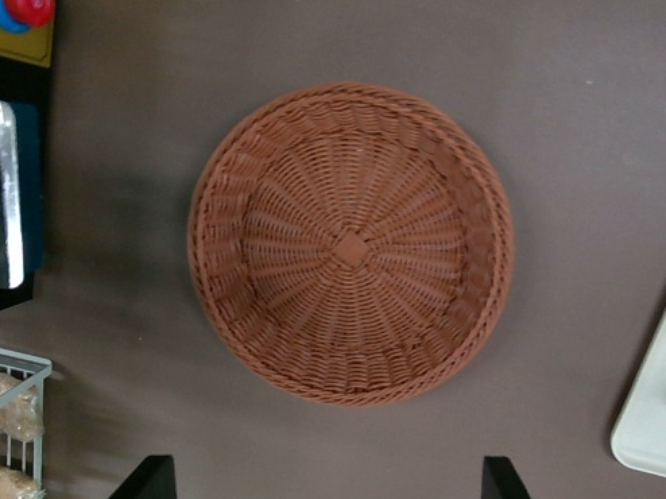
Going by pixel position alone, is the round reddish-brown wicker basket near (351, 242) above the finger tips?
yes

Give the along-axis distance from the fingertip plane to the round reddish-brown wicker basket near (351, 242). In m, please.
0.356

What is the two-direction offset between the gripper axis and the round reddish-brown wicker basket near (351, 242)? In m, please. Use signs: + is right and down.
[-0.006, -0.047]

